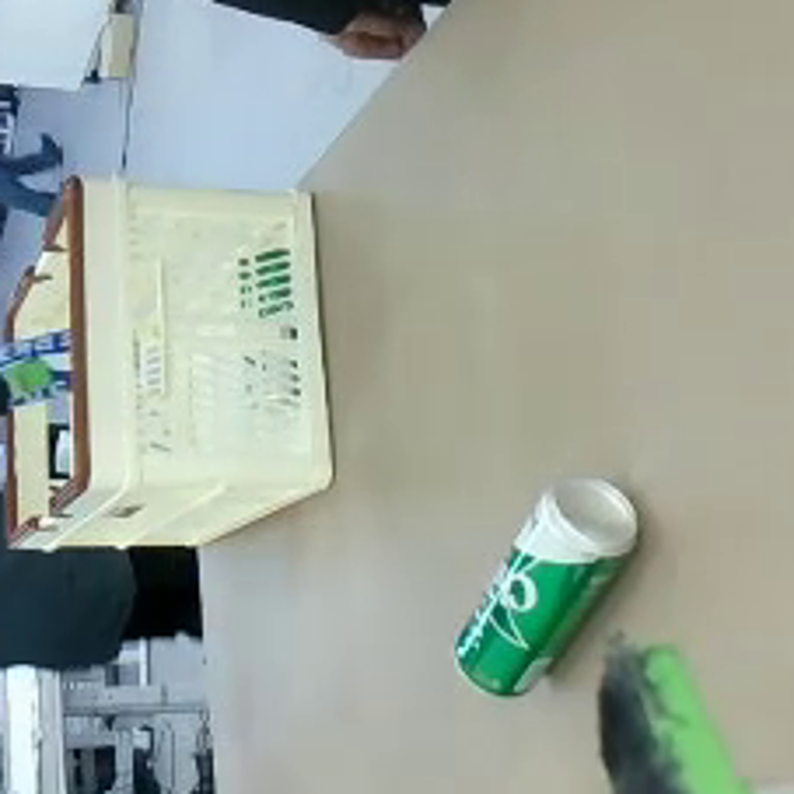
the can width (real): 51 millimetres.
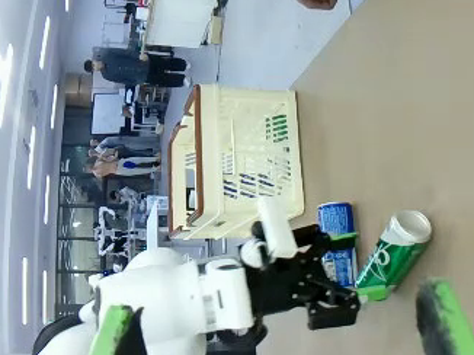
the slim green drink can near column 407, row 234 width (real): 49 millimetres.
